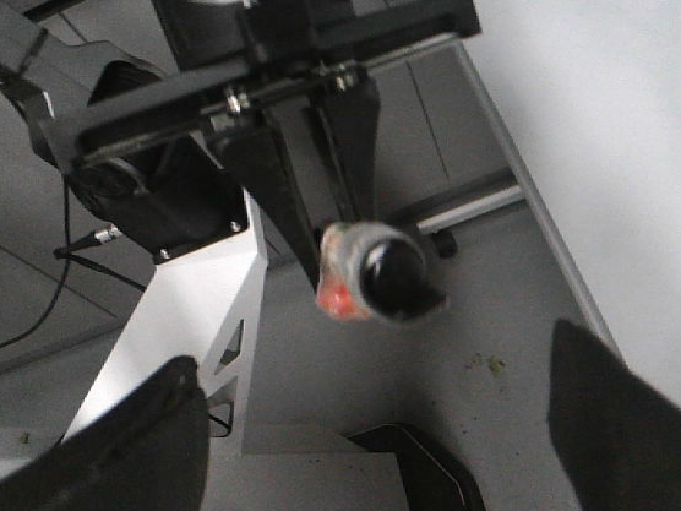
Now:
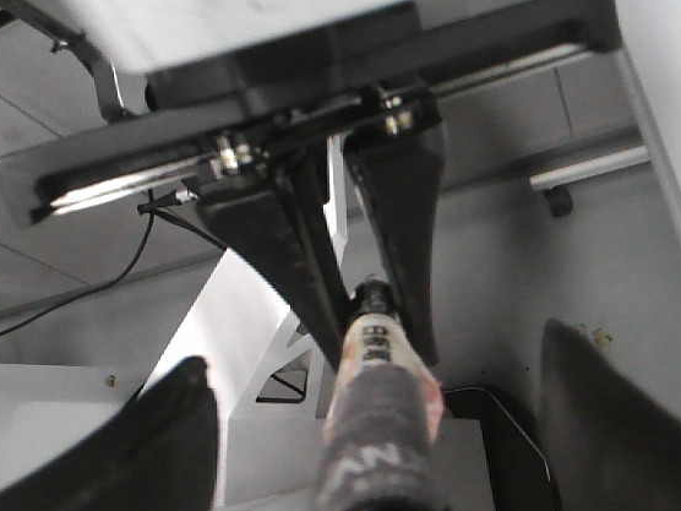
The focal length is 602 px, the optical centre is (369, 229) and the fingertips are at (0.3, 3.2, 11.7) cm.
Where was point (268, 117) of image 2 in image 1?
[260, 75]
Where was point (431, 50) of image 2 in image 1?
[365, 29]
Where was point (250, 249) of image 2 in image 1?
[249, 175]
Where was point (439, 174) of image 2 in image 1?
[376, 119]
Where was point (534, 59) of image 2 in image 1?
[427, 43]
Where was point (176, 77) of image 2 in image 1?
[197, 44]
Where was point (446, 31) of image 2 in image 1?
[372, 17]
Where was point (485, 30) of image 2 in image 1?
[397, 16]
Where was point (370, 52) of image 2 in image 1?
[329, 29]
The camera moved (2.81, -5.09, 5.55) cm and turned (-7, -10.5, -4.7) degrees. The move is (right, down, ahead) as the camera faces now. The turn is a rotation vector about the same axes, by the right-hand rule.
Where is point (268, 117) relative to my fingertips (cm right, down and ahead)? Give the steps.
Match in image 1: (260, 75)
Lens distortion: small
Without the rotation = (260, 75) rotated by (7, 10.5, 4.7) degrees = (386, -8)
Shift in y = -8 − 117 = -125 px
Pixels from centre = -8 − 229 = -237 px
Depth = (focal length × move down − pixels from centre × move ahead) / shift = (602 × (-5.09) − (-237) × 5.55) / (-125) = (-3064.18 − (-1315.35)) / (-125) = -1748.83 / (-125) = 14.0 cm
Right of the camera = (x − centre x) × depth / focal length = (268 − 369) × 14.0 / 602 = -2.3 cm
Down from the camera = (y − centre y) × depth / focal length = (117 − 229) × 14.0 / 602 = -2.6 cm
From the fingertips = (right, down, depth) − fingertips = (-2.3, -2.6, 14.0) − (0.3, 3.2, 11.7) = (-2.6, -5.8, 2.3) cm
If I closed now, would that point be between the fingertips? no
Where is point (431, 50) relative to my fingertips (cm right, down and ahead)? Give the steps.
Match in image 1: (365, 29)
Lens distortion: small
Without the rotation = (365, 29) rotated by (7, 10.5, 4.7) degrees = (500, -56)
Shift in y = -56 − 50 = -106 px
Pixels from centre = -56 − 229 = -285 px
Depth = (focal length × move down − pixels from centre × move ahead) / shift = (602 × (-5.09) − (-285) × 5.55) / (-106) = (-3064.18 − (-1581.75)) / (-106) = -1482.43 / (-106) = 14.0 cm
Right of the camera = (x − centre x) × depth / focal length = (431 − 369) × 14.0 / 602 = 1.4 cm
Down from the camera = (y − centre y) × depth / focal length = (50 − 229) × 14.0 / 602 = -4.2 cm
From the fingertips = (right, down, depth) − fingertips = (1.4, -4.2, 14.0) − (0.3, 3.2, 11.7) = (1.1, -7.4, 2.3) cm
If I closed now, would that point be between the fingertips? no
